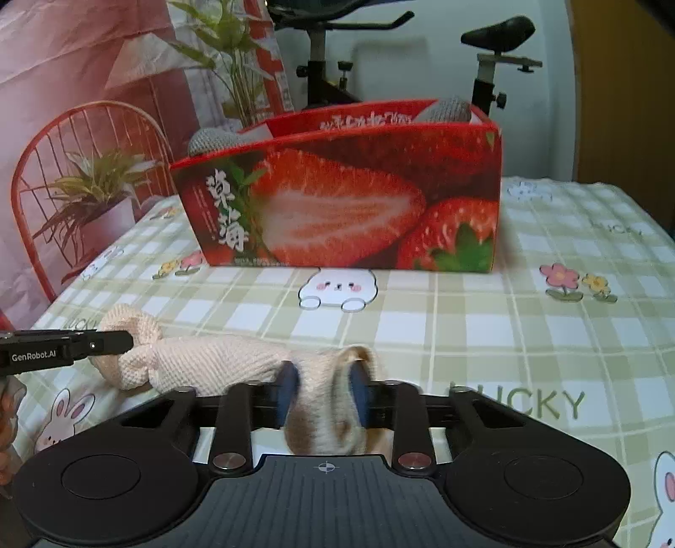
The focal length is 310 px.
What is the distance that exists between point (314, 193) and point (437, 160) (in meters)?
0.106

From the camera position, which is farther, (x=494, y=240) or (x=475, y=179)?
(x=494, y=240)

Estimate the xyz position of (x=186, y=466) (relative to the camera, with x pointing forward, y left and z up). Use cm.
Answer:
(5.2, 2.7, -3.4)

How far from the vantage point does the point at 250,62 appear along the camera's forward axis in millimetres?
762

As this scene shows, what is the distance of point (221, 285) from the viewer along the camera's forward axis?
0.326 meters

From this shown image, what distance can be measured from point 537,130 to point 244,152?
121.6 centimetres

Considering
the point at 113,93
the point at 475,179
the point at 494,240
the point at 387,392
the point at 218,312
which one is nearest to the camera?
the point at 387,392

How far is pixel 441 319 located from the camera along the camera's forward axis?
22.6cm

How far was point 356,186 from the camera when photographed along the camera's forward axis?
0.240 metres

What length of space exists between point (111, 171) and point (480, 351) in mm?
740

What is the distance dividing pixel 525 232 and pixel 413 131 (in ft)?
0.622

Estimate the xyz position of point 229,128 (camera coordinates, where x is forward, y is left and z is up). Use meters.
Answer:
(0.792, 0.268, 0.478)

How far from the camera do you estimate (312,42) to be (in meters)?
0.860

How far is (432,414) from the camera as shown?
8.3cm

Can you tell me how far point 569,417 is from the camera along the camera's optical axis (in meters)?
0.134

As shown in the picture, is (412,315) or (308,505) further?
(412,315)

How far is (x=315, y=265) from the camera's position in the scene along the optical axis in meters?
0.309

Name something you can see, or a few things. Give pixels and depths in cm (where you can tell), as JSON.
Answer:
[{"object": "cloth", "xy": [210, 362], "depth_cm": 16.1}, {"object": "potted plant", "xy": [93, 189], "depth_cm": 51.6}, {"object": "red wire chair", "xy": [24, 223]}]
